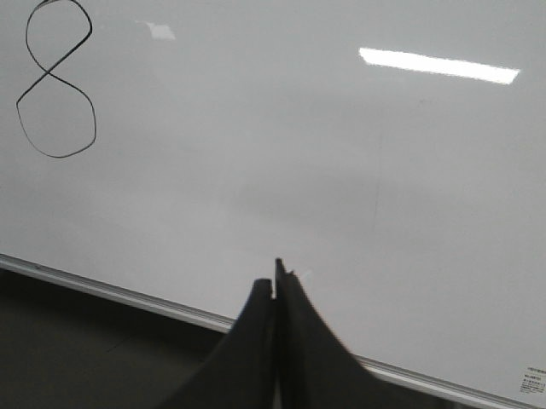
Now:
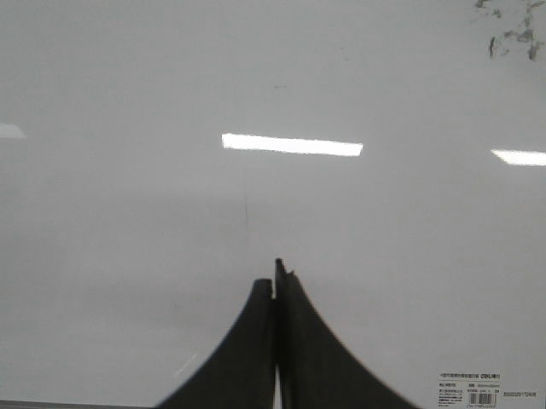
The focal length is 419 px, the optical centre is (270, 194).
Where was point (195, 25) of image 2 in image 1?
[357, 42]
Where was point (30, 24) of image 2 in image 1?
[222, 34]
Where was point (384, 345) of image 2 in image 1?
[481, 334]
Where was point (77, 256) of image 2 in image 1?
[240, 217]
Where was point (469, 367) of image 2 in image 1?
out of view
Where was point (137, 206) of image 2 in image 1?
[288, 188]
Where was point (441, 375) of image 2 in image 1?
[528, 368]
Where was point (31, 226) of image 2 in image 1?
[211, 191]
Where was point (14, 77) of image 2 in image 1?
[207, 77]
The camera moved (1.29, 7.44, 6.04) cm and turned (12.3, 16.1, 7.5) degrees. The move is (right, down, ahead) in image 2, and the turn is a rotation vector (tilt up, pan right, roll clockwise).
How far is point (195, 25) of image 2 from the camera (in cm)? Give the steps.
Match in image 1: (357, 42)
Lens distortion: small
Corrected for the turn = (357, 42) rotated by (-12.3, -16.1, -7.5) degrees = (223, 137)
Parallax in y = 137 - 25 = 112 px
Pixels from centre = 137 - 194 = -57 px
Depth = (focal length × move down - pixels from centre × move ahead) / parallax = (419 × 7.44 - (-57) × 6.04) / 112 = (3117.36 - (-344.28)) / 112 = 3461.64 / 112 = 30.9 cm
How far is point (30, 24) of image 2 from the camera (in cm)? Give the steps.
Match in image 1: (222, 34)
Lens distortion: small
Corrected for the turn = (222, 34) rotated by (-12.3, -16.1, -7.5) degrees = (86, 138)
Parallax in y = 138 - 24 = 114 px
Pixels from centre = 138 - 194 = -56 px
Depth = (focal length × move down - pixels from centre × move ahead) / parallax = (419 × 7.44 - (-56) × 6.04) / 114 = (3117.36 - (-338.24)) / 114 = 3455.6 / 114 = 30.3 cm
